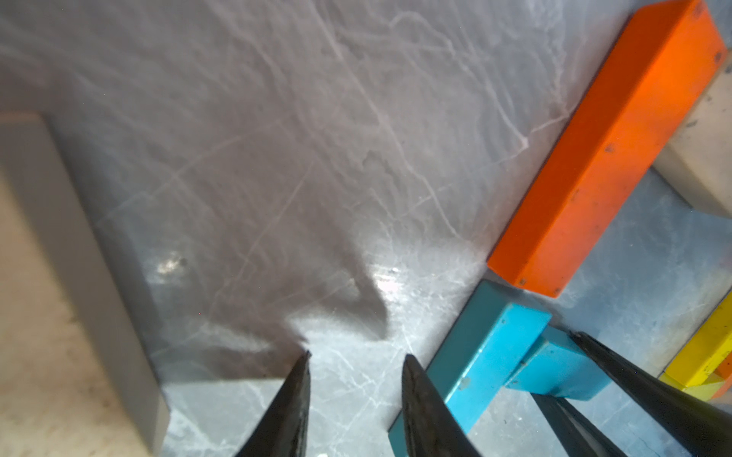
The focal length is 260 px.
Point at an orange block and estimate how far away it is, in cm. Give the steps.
Position in the image: (573, 184)
Edge pixels: (572, 118), (646, 170)
Apparent size = sqrt((646 - 572)**2 + (170 - 118)**2) = 90 px
True size ~ 3.1 cm
Depth = focal length * true size / apparent size = 260 * 3.1 / 90 = 9.0 cm
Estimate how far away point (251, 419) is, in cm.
9.8
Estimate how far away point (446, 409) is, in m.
0.07
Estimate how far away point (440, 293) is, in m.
0.10
